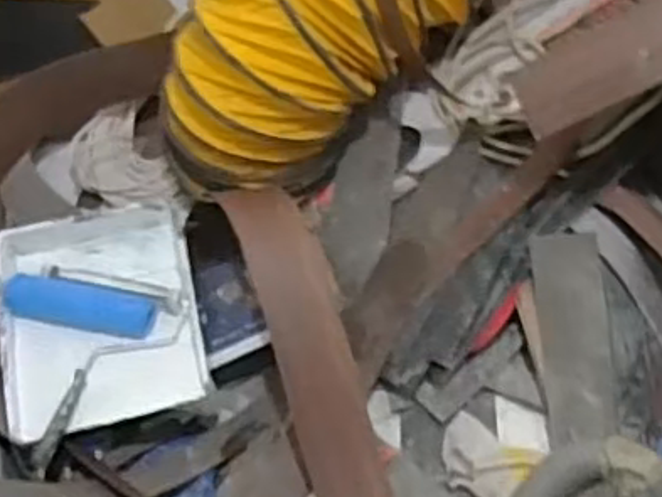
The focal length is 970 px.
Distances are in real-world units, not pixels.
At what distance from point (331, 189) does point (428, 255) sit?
9.59 inches

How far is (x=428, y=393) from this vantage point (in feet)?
5.03

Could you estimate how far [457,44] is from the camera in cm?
173.9

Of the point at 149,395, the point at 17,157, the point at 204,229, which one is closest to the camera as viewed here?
the point at 149,395

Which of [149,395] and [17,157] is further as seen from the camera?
[17,157]

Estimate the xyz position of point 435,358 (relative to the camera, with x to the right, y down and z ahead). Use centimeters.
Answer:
(16.3, 16.9, 152.2)

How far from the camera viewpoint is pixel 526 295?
4.976 feet

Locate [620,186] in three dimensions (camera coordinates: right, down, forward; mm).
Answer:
(471, -100, 1552)

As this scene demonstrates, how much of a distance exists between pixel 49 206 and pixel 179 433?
472mm

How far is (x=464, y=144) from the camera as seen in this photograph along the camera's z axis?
64.04 inches

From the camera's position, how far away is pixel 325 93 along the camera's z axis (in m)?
1.49

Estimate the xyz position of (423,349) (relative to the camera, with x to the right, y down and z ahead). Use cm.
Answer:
(14.5, 15.6, 152.3)

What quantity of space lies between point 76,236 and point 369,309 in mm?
496

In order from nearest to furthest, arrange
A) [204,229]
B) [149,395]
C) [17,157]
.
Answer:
[149,395], [204,229], [17,157]

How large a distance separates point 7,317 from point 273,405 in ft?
1.39

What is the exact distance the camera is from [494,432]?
1.52 metres

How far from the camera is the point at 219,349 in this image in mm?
1486

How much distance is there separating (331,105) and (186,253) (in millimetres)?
334

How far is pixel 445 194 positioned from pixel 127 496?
67.0 cm

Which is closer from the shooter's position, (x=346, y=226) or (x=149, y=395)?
(x=149, y=395)

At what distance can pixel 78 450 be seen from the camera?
4.745 feet

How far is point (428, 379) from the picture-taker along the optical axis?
152.9 centimetres

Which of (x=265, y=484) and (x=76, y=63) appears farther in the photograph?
(x=76, y=63)
